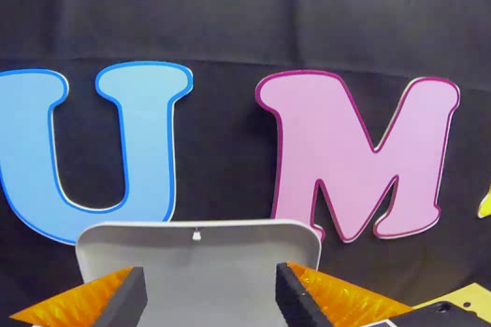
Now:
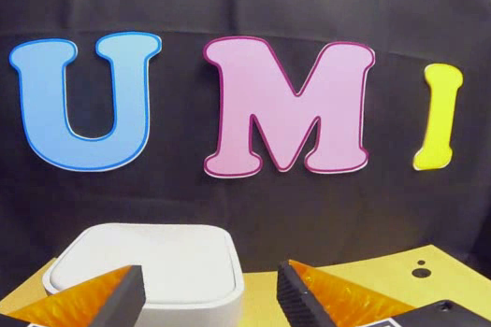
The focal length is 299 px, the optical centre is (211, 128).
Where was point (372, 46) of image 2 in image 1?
[456, 81]
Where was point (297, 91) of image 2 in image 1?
[376, 144]
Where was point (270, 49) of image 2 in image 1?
[346, 88]
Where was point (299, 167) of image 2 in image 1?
[367, 235]
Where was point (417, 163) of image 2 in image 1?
[481, 211]
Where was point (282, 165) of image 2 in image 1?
[348, 235]
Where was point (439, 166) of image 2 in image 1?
out of view
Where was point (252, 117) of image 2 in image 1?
[319, 182]
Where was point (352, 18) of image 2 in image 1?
[431, 45]
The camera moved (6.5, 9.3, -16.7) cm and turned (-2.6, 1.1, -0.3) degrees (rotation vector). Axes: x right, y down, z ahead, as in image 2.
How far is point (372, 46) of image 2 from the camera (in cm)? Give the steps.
Match in image 1: (456, 81)
Lens distortion: too large to triangulate
Depth ≈ 55.9 cm
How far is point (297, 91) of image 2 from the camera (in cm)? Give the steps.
Match in image 1: (376, 144)
Lens distortion: too large to triangulate
Depth ≈ 57.0 cm
